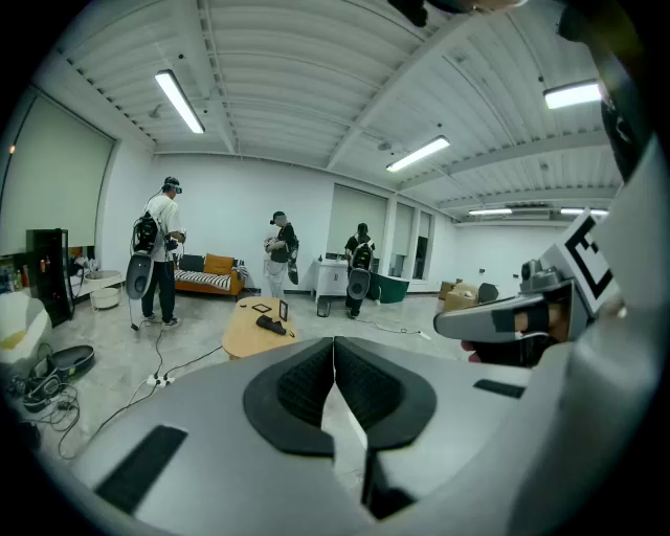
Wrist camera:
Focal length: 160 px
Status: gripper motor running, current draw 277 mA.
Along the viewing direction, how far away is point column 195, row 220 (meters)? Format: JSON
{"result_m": 2.36}
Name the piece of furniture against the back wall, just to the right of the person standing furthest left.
It is an orange-brown sofa with a striped cover on it.
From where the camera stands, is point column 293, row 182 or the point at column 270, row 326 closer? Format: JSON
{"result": "point at column 270, row 326"}
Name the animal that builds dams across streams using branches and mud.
The beaver
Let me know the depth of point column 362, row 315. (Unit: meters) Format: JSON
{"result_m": 2.58}
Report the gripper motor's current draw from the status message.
The gripper motor is drawing 277 mA.
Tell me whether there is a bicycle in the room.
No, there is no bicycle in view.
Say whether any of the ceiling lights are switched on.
Yes, they are on.
